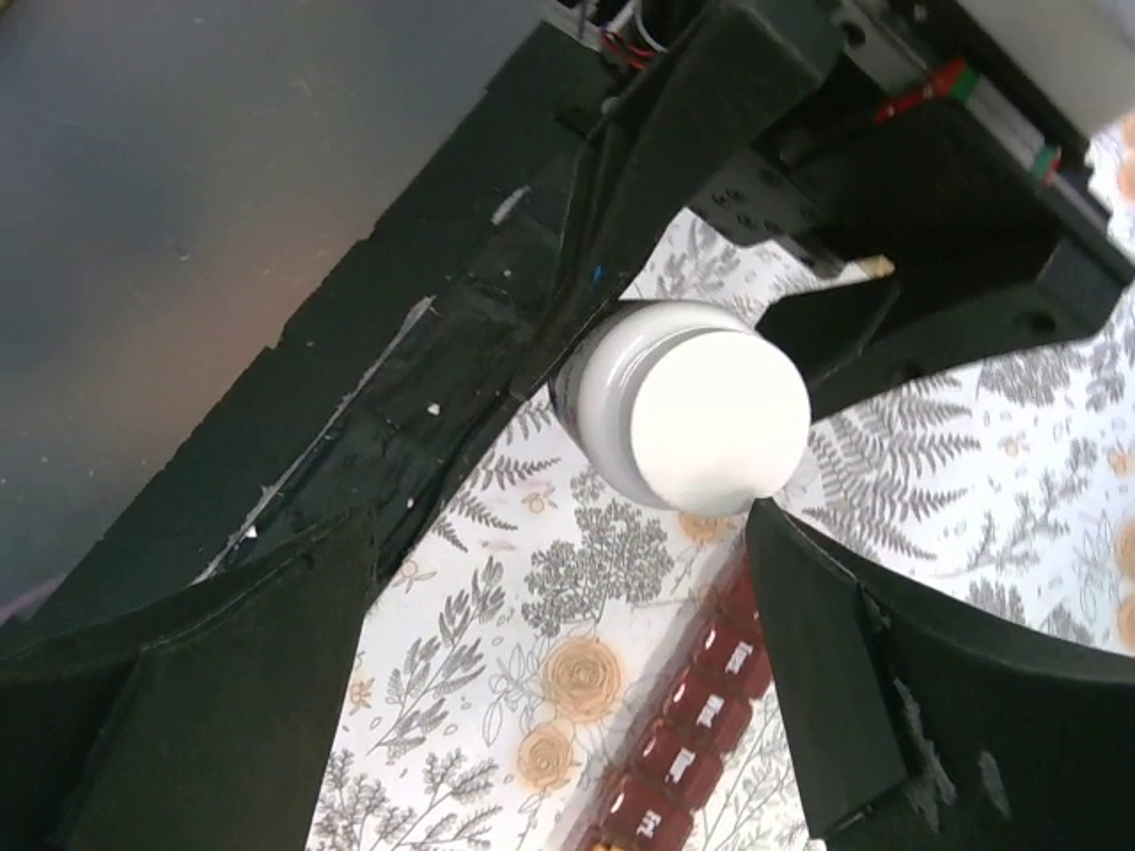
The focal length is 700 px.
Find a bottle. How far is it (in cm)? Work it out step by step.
Position in the image: (683, 406)
Edge pixels: (621, 491), (749, 328)
Size in pixels = √((749 - 621)² + (491 - 328)²) = 207 px
Real size ≈ 4.3 cm
Distance from the camera = focal length × real size / size in pixels = 700 × 4.3 / 207 = 14.5 cm
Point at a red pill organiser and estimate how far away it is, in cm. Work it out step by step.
Position in the image: (667, 770)
Edge pixels: (655, 698), (737, 743)
Size in pixels = √((737 - 655)² + (743 - 698)²) = 94 px
Real size ≈ 4.3 cm
Distance from the camera = focal length × real size / size in pixels = 700 × 4.3 / 94 = 32.0 cm
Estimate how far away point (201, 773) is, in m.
0.081
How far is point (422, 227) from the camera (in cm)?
40.1
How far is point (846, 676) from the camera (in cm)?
9.9
